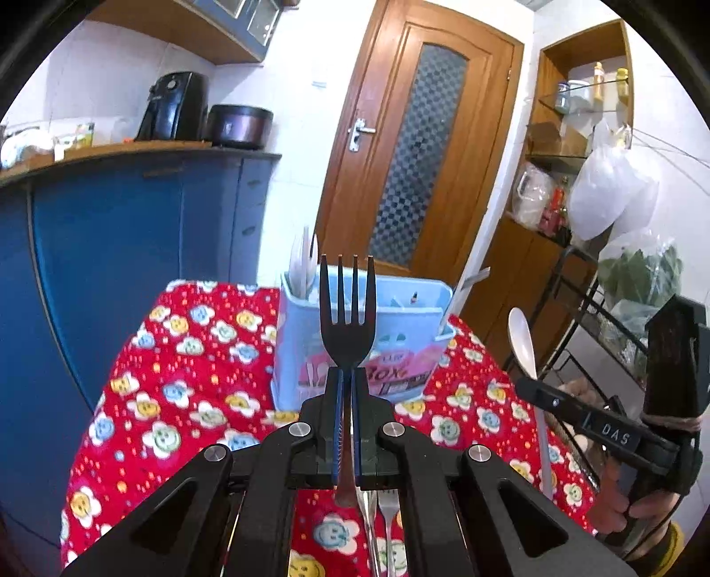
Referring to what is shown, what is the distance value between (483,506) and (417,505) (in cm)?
1.7

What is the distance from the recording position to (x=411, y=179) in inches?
50.55

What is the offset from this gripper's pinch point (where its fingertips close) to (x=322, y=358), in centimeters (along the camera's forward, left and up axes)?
(10.6, 2.4, -1.3)

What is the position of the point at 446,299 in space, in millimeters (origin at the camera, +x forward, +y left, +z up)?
(316, -117, 6)

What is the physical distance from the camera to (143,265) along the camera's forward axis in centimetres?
53.5

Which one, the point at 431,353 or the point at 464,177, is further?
the point at 464,177

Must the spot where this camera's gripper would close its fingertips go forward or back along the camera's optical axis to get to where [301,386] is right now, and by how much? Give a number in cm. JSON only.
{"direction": "forward", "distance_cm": 11.9}

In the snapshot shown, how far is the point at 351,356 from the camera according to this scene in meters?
0.120

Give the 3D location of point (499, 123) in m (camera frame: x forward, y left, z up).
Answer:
(1.076, -0.812, 0.975)

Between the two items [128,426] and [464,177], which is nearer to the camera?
[128,426]

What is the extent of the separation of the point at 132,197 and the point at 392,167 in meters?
1.175

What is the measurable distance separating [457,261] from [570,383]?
1.093 meters

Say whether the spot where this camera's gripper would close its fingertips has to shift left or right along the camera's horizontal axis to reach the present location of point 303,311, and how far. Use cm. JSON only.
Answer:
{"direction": "left", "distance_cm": 3.5}

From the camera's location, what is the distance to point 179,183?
579 millimetres

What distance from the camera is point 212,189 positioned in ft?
2.539

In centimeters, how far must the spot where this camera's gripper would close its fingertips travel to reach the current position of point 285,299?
10.9

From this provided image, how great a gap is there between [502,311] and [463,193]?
2.175 feet

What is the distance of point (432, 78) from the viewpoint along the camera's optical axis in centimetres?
100.2

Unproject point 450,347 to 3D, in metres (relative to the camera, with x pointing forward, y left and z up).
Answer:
(0.458, -0.178, -0.077)

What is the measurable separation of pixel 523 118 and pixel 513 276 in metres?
0.922

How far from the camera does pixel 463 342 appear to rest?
1.563 feet

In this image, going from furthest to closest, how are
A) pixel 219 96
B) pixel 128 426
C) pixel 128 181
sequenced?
pixel 219 96
pixel 128 181
pixel 128 426

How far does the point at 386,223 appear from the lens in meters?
1.402

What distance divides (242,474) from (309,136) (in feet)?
4.831

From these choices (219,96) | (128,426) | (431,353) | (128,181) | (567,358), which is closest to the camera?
(128,426)

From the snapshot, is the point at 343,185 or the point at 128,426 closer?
the point at 128,426

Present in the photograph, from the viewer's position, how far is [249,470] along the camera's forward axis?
0.206 feet
